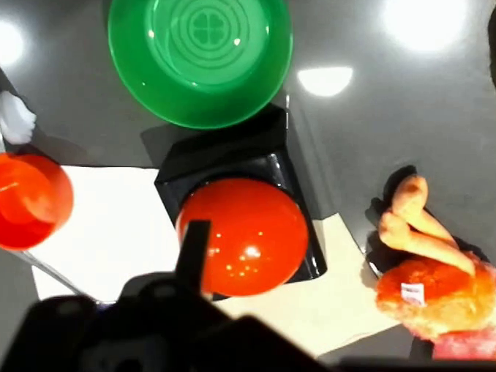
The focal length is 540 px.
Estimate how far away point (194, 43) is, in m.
0.389
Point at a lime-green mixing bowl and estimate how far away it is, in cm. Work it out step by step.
Pixel: (199, 26)
Endpoints: (108, 34), (291, 34)
Apparent size = 291 − 108 = 183 px
True size ≈ 12.0 cm
Distance = focal length × true size / apparent size = 540 × 12.0 / 183 = 35.4 cm
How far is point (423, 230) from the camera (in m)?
0.431
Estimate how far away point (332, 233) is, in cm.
46.6
